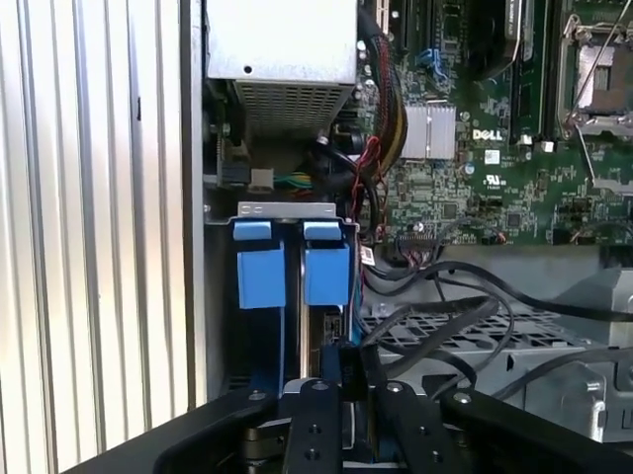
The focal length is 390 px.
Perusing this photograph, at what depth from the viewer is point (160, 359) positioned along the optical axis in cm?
32.2

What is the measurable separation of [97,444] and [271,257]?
26.4cm

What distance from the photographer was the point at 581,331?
28.5 cm

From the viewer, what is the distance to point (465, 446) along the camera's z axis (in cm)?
9.5

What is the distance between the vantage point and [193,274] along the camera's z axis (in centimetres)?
16.3

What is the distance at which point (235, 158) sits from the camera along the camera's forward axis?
20.4cm

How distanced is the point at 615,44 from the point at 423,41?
0.172 meters

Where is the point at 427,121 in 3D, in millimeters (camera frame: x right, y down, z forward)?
(89, -96, 312)

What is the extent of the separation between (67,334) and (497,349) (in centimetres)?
32.3

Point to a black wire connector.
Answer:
[353, 368]

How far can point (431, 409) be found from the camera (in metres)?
0.097

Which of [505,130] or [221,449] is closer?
[221,449]

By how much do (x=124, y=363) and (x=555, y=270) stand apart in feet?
1.274

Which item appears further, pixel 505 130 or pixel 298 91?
pixel 505 130

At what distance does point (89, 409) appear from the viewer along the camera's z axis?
0.315m

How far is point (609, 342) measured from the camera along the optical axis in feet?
0.873

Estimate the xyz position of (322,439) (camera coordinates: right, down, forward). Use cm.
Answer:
(0.1, 4.2, 8.2)

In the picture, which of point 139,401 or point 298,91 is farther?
point 139,401
